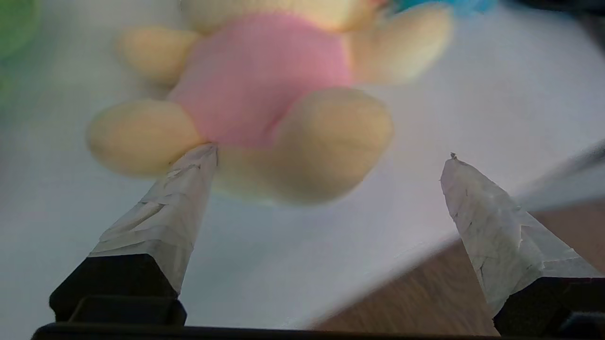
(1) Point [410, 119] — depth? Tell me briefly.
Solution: Relative to the camera, point [410, 119] sits at a depth of 22.3 cm.
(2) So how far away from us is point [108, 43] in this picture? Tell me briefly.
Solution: Looking through the camera, point [108, 43] is about 19.0 cm away.
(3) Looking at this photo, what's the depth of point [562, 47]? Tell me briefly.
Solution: Point [562, 47] is at a depth of 29.9 cm.
